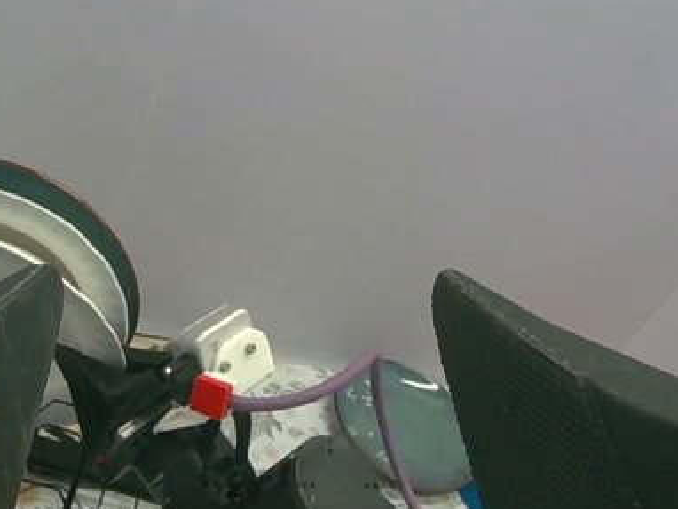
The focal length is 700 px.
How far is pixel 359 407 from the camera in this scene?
970 mm

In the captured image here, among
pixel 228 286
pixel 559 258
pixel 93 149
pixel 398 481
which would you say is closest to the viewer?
pixel 93 149

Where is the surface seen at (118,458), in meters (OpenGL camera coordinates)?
(-0.128, -0.118, -0.399)

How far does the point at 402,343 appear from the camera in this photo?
106.5 cm

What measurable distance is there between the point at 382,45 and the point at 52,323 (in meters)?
0.666

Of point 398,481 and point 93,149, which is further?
point 398,481

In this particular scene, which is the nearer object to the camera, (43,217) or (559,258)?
(43,217)

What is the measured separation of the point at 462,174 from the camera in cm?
89.0

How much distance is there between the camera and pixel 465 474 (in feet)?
3.097

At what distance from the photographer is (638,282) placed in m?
1.086

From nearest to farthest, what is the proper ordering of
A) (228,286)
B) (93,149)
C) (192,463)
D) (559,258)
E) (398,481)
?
(192,463), (93,149), (398,481), (228,286), (559,258)

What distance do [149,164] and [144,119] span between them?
0.059 meters

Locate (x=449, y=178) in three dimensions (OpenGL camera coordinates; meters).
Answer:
(0.136, 0.096, -0.889)

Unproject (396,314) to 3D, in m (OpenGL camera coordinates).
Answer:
(0.079, -0.084, -1.024)

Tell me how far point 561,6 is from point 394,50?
18.6 centimetres

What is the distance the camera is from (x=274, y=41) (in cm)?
72.2

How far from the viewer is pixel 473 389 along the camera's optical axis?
128 millimetres

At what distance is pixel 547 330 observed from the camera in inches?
4.42

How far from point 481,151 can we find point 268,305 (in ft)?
1.136

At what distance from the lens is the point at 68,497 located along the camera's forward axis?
665 millimetres

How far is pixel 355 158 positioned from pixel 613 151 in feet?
1.088

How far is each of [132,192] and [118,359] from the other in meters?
0.400

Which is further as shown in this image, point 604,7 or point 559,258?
point 559,258
